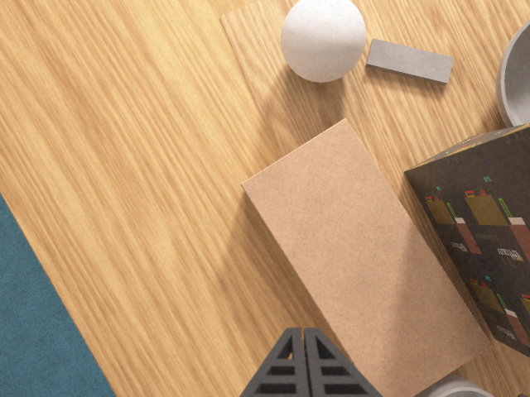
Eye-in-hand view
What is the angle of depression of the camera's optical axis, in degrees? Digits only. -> 87
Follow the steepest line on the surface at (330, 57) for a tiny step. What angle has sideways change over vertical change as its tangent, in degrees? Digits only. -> 43
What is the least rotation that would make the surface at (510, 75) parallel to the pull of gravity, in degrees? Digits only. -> 53
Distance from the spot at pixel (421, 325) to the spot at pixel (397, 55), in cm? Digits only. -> 22
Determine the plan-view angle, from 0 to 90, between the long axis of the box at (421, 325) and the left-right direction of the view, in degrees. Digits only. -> 58
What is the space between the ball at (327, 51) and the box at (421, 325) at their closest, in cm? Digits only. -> 3
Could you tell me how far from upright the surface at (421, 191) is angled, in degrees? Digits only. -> 0
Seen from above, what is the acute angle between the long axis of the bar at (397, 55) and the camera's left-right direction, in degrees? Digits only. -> 14
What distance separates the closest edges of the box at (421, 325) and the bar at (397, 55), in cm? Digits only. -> 6
